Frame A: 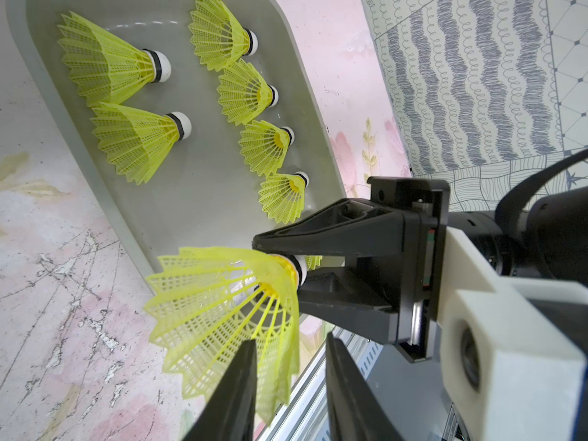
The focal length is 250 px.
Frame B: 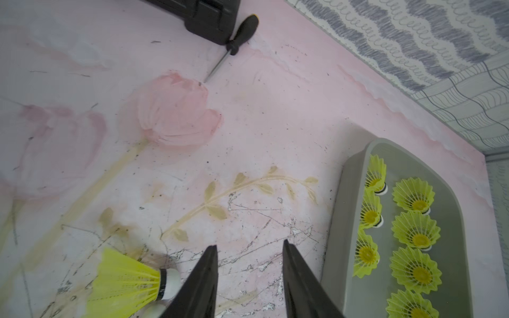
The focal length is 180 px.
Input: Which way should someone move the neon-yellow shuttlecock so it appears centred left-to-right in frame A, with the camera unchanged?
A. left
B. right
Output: B. right
